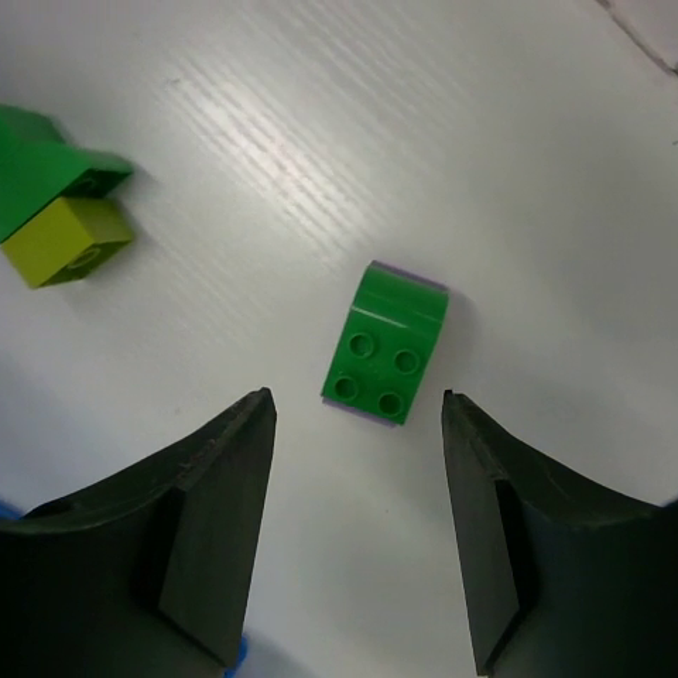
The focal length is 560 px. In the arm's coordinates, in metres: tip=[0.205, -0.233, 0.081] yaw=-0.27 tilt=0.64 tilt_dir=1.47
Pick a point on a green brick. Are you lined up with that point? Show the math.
Green brick: at (394, 324)
Going straight down, the gripper lands at: (378, 364)
Offset right in the picture ~ 0.005 m
Offset up in the picture ~ 0.014 m
Picture right, in the arm's axes = (cos(yaw), sin(yaw)) = (cos(-0.27), sin(-0.27)) = (0.964, -0.267)
Picture up, in the arm's axes = (-sin(yaw), cos(yaw)) = (0.267, 0.964)
Move = offset right * picture right + offset up * picture up = 0.005 * (0.964, -0.267) + 0.014 * (0.267, 0.964) = (0.009, 0.012) m
Target = tip + move = (0.205, -0.233) + (0.009, 0.012) = (0.214, -0.221) m
Length of the move = sqrt(0.009**2 + 0.012**2) = 0.015 m
Lined up (within 0.02 m)? 0.015 < 0.02, so yes
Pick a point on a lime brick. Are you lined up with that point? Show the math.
Lime brick: at (74, 233)
Going straight down, the gripper lands at: (378, 364)
Offset right in the picture ~ -0.109 m
Offset up in the picture ~ 0.046 m
Picture right, in the arm's axes = (cos(yaw), sin(yaw)) = (cos(-0.27), sin(-0.27)) = (0.964, -0.267)
Picture up, in the arm's axes = (-sin(yaw), cos(yaw)) = (0.267, 0.964)
Move = offset right * picture right + offset up * picture up = -0.109 * (0.964, -0.267) + 0.046 * (0.267, 0.964) = (-0.093, 0.073) m
Target = tip + move = (0.205, -0.233) + (-0.093, 0.073) = (0.112, -0.160) m
Length of the move = sqrt((-0.093)**2 + 0.073**2) = 0.118 m
Lined up (within 0.02 m)? 0.118 >= 0.02, so no
